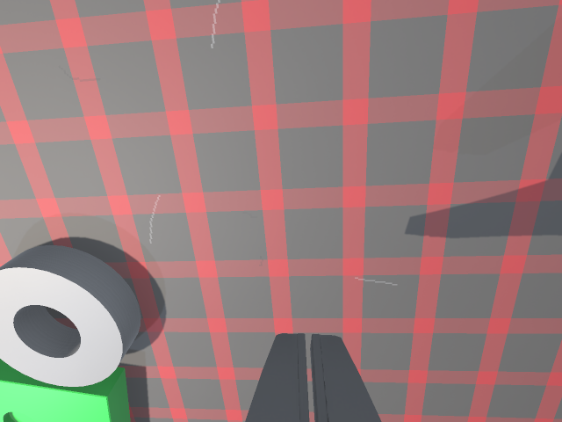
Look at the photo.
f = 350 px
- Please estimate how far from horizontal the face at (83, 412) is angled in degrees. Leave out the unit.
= 0
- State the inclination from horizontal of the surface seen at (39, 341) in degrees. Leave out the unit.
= 90
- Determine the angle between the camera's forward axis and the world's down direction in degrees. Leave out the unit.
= 25
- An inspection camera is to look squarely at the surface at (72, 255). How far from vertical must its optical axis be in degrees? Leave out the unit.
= 90
